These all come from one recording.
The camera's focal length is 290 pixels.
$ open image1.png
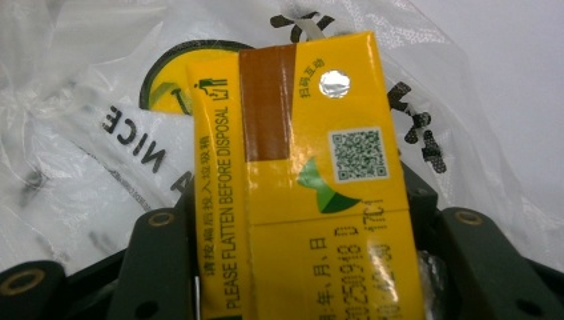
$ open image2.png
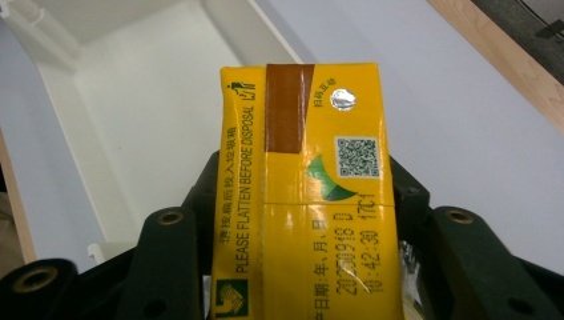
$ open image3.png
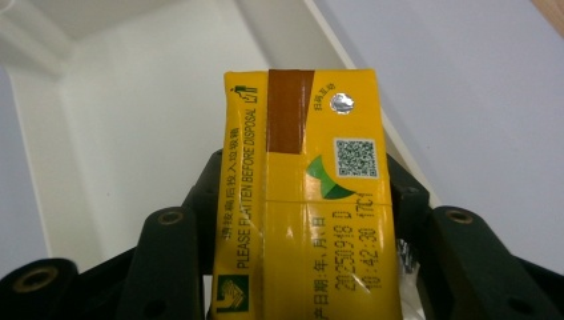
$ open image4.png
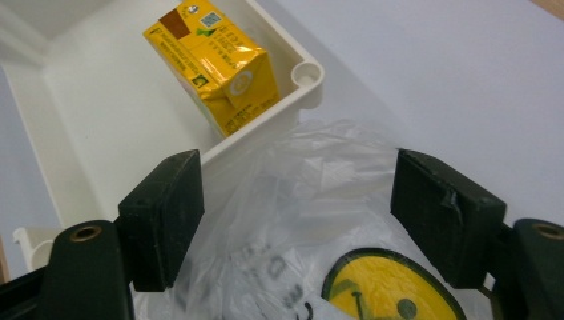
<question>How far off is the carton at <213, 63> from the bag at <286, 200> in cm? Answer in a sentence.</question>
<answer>The bag at <286, 200> and the carton at <213, 63> are 10.4 cm apart.</answer>
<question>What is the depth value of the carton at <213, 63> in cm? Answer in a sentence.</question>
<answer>From the viewpoint of this photo, the carton at <213, 63> is 14.1 cm away.</answer>
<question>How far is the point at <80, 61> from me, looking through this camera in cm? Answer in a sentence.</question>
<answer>The range from the camera to the point at <80, 61> is 30.7 cm.</answer>
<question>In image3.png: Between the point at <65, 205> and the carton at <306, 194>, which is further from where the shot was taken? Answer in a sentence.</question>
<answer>Of the carton at <306, 194> and the point at <65, 205>, the camera is farther from the point at <65, 205>.</answer>
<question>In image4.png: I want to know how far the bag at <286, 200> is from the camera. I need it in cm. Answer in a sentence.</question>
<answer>In camera coordinates, the bag at <286, 200> has a depth of 20.2 cm.</answer>
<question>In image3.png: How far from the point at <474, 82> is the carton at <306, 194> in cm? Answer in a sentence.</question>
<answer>The carton at <306, 194> and the point at <474, 82> are 23.6 cm apart.</answer>
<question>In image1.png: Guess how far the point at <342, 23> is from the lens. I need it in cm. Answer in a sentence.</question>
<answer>Seen from the camera, the point at <342, 23> lies at a depth of 12.8 cm.</answer>
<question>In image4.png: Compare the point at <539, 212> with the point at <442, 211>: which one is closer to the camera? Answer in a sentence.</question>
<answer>Looking at the point at <539, 212> and the point at <442, 211>, the camera sits closer to the point at <442, 211>.</answer>
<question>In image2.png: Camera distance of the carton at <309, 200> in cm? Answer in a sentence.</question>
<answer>The camera sees the carton at <309, 200> at a depth of 7.3 cm.</answer>
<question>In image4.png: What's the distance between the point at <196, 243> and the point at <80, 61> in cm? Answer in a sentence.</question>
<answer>The Euclidean distance from the point at <196, 243> to the point at <80, 61> measures 24.9 cm.</answer>
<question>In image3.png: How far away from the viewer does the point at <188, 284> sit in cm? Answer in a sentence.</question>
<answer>The camera sees the point at <188, 284> at a depth of 5.2 cm.</answer>
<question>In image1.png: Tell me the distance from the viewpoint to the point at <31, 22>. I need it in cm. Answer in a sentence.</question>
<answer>The point at <31, 22> lies at roughly 16.3 cm from the camera.</answer>
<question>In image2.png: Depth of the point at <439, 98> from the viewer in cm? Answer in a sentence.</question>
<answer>Judging by eye, the point at <439, 98> is 30.4 cm from the camera.</answer>
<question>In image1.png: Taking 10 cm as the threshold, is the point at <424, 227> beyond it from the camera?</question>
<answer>nope</answer>
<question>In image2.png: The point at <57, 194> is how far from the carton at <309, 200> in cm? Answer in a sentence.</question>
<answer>The 3D distance between the carton at <309, 200> and the point at <57, 194> comes to 30.2 cm.</answer>
